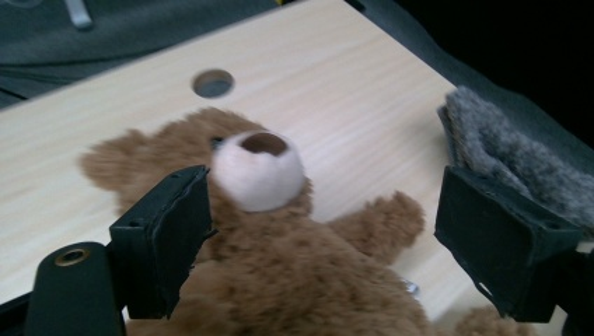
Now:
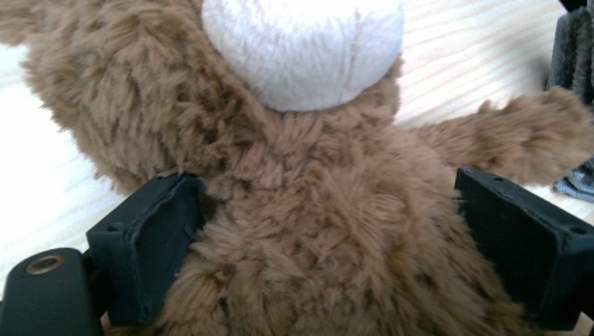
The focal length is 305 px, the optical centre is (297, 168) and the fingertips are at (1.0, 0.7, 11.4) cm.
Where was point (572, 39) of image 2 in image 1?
[449, 122]
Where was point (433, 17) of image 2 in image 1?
[350, 125]
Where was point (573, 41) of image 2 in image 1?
[450, 123]
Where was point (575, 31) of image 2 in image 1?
[448, 117]
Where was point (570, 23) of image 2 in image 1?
[444, 111]
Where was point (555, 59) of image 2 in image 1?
[446, 135]
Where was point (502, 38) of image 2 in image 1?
[409, 125]
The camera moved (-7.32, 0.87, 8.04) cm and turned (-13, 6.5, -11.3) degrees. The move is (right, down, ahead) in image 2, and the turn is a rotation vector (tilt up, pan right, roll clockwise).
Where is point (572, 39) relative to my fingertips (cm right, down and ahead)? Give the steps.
In image 1: (449, 122)
Lens distortion: small
Without the rotation = (449, 122) rotated by (13, -6.5, 11.3) degrees = (427, 80)
Disparity in x = 427 − 572 = -145 px
Pixels from centre = 427 − 297 = 130 px
Depth = (focal length × move right − pixels from centre × move ahead) ÷ disparity = (305 × (-7.32) − 130 × 8.04) ÷ (-145) = (-2232.6 − 1045.2) ÷ (-145) = -3277.8 ÷ (-145) = 22.6 cm
Right of the camera ≈ 20.6 cm
Down from the camera ≈ -9.6 cm
From the fingertips = (right, down, depth) − fingertips = (20.6, -9.6, 22.6) − (1.0, 0.7, 11.4) = (19.6, -10.3, 11.2) cm
Between the fingers? no
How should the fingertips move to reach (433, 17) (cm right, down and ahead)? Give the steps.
In image 1: (350, 125)
Lens distortion: small
Without the rotation = (350, 125) rotated by (13, -6.5, 11.3) degrees = (332, 61)
Disparity in x = 332 − 433 = -101 px
Pixels from centre = 332 − 297 = 35 px
Depth = (focal length × move right − pixels from centre × move ahead) ÷ disparity = (305 × (-7.32) − 35 × 8.04) ÷ (-101) = (-2232.6 − 281.4) ÷ (-101) = -2514 ÷ (-101) = 24.9 cm
Right of the camera ≈ 11.3 cm
Down from the camera ≈ -12.5 cm
From the fingertips = (right, down, depth) − fingertips = (11.3, -12.5, 24.9) − (1.0, 0.7, 11.4) = (10.3, -13.2, 13.5) cm
Between the fingers? no
